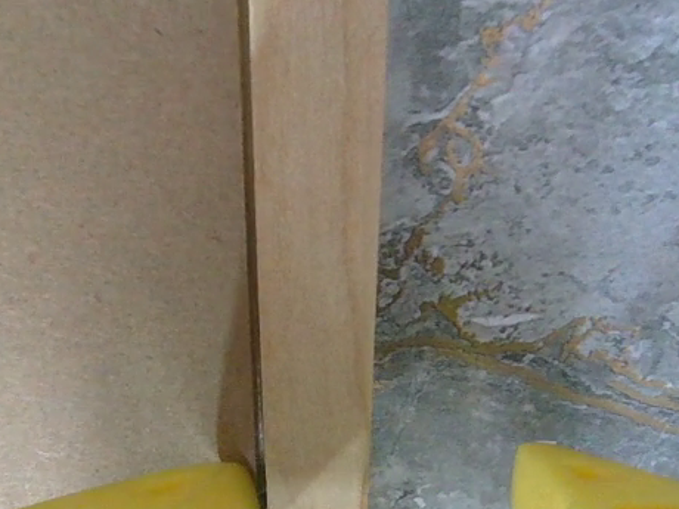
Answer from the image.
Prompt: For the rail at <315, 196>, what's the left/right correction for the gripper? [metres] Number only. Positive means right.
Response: -0.007

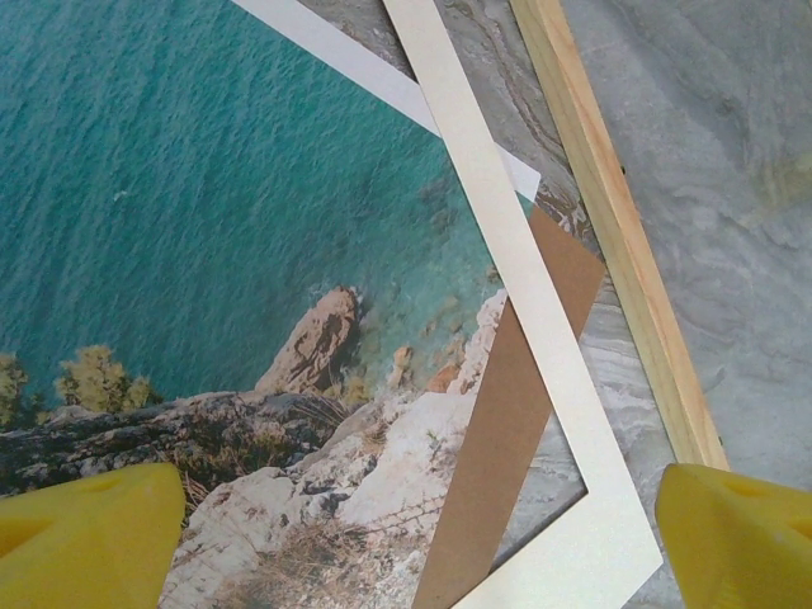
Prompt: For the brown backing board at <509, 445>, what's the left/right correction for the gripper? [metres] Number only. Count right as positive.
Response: +0.036

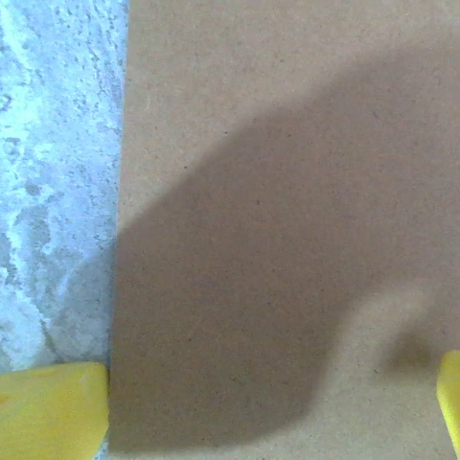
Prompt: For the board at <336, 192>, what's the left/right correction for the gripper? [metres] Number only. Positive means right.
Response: +0.017

